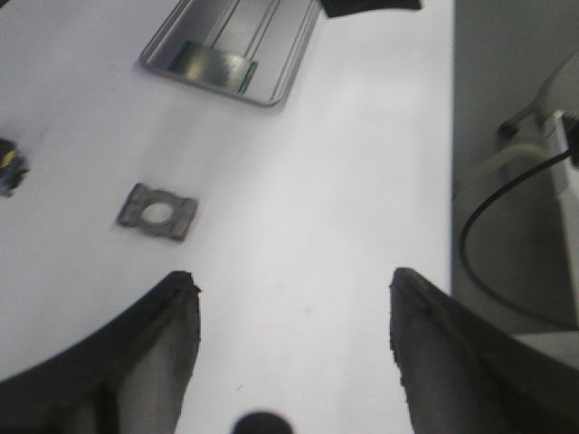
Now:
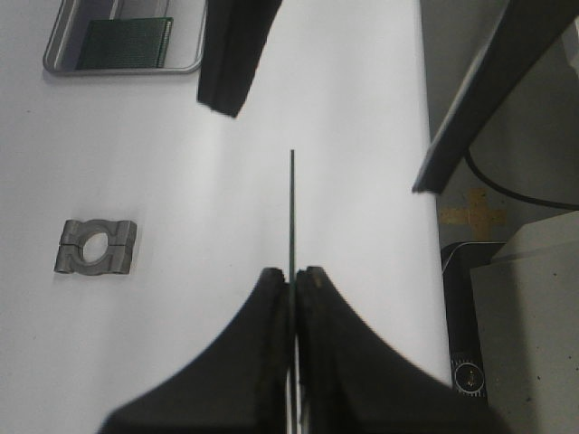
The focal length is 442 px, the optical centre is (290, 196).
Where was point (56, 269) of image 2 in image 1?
[120, 220]
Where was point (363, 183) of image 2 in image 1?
[391, 228]
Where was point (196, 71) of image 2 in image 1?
[271, 108]
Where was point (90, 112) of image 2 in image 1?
[172, 107]
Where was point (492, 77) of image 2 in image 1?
moved
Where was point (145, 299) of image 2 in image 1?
[193, 269]
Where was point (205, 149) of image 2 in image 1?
[267, 165]
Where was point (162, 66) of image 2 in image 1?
[243, 94]
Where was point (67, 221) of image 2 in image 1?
[137, 184]
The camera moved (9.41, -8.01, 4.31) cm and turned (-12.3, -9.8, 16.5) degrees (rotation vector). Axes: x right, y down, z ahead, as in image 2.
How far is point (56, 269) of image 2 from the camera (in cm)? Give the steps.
Match in image 1: (120, 220)
Lens distortion: small
With the camera's turn undone = (120, 220) rotated by (12.3, 9.8, -16.5) degrees = (201, 162)
Parallax in x = 201 - 56 = 145 px
Pixels from centre = 201 - 290 = -89 px
Depth = (focal length × move right - pixels from centre × move ahead) / parallax = (442 × 9.41 - (-89) × 4.31) / 145 = (4159.22 - (-383.59)) / 145 = 4542.81 / 145 = 31.3 cm
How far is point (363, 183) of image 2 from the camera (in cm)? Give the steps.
Match in image 1: (391, 228)
Lens distortion: small
With the camera's turn undone = (391, 228) rotated by (12.3, 9.8, -16.5) degrees = (467, 89)
Parallax in x = 467 - 363 = 104 px
Pixels from centre = 467 - 290 = 177 px
Depth = (focal length × move right - pixels from centre × move ahead) / parallax = (442 × 9.41 - 177 × 4.31) / 104 = (4159.22 - 762.87) / 104 = 3396.35 / 104 = 32.7 cm
